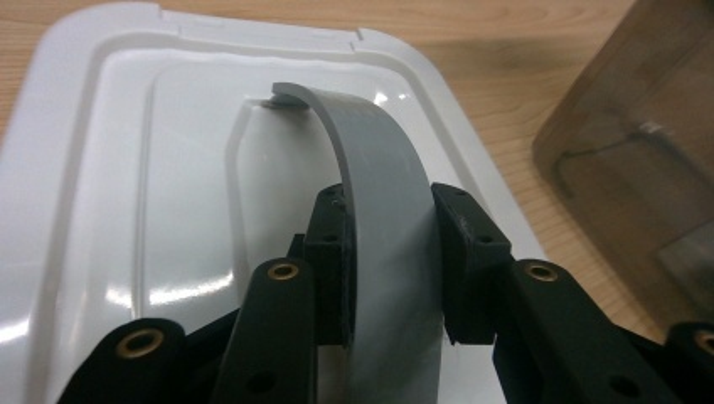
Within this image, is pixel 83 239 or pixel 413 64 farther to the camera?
pixel 413 64

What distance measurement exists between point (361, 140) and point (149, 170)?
7.3 centimetres

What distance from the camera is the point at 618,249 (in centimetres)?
16.4

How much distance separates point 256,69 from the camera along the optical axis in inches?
6.81

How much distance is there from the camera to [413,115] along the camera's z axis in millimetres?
186

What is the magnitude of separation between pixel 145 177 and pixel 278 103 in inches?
2.67

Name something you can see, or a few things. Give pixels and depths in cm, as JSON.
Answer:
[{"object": "lid", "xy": [127, 169], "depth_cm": 11.6}, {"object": "grey handle", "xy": [379, 209], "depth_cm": 8.0}]

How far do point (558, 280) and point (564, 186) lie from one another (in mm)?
130

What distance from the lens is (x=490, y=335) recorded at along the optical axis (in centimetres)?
7.6

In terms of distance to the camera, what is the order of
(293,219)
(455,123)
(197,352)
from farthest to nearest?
(455,123)
(293,219)
(197,352)

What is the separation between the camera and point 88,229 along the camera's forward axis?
0.114m

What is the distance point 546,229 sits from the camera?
0.165 meters

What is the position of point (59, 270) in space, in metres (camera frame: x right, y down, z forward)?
(-0.089, 0.020, 0.109)

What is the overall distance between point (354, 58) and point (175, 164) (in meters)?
0.113

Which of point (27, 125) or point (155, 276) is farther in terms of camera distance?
point (27, 125)

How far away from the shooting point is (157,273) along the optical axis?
3.82 inches

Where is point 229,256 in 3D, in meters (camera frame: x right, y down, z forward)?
(-0.036, 0.016, 0.105)

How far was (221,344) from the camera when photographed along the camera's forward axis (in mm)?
67
